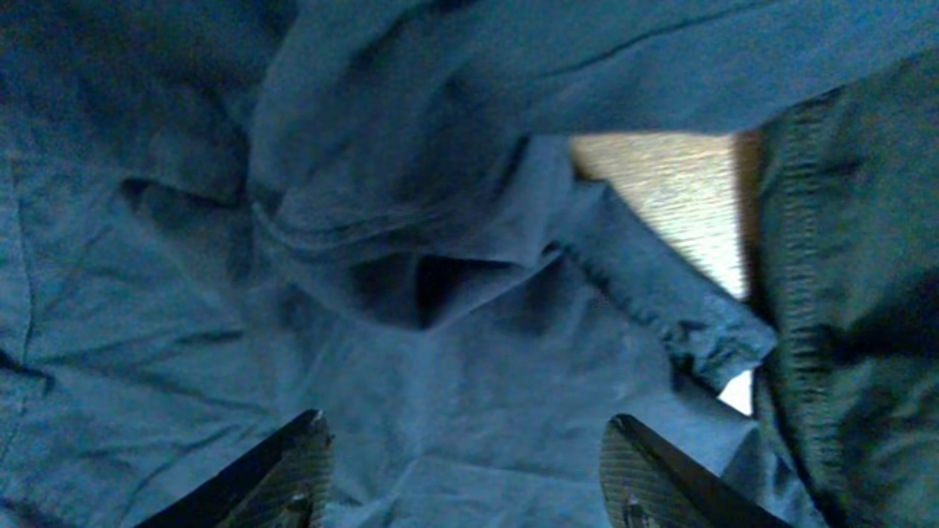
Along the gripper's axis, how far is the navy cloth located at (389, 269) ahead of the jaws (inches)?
4.0

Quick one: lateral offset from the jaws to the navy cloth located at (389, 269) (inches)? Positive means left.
1.2

